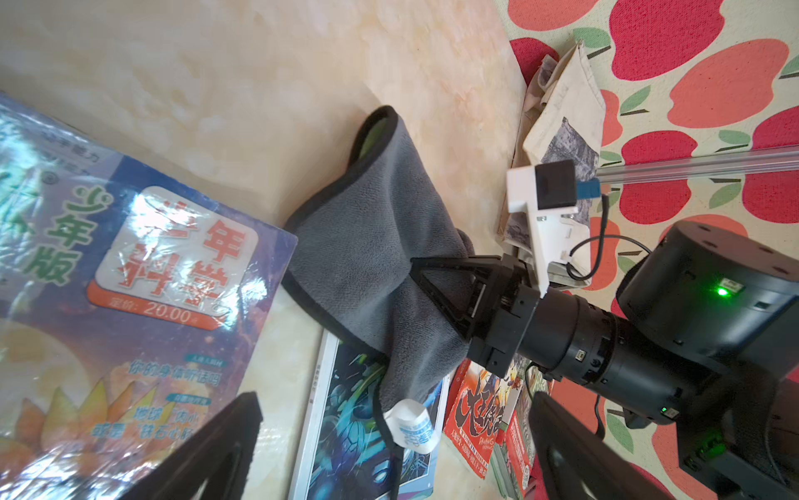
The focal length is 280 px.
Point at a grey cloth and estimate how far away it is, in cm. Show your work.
Pixel: (375, 219)
Endpoints: (329, 185), (464, 357)
Span in pixels = √((464 − 329)² + (357 − 185)²) = 219 px
True span ≈ 16.9 cm
Distance from the camera = focal length × true span ÷ span in pixels = 280 × 16.9 ÷ 219 = 21.6 cm
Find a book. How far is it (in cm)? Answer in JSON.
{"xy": [342, 464], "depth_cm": 22.1}
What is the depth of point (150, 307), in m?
0.13
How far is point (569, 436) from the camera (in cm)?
7.5
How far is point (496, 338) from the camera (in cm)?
18.6
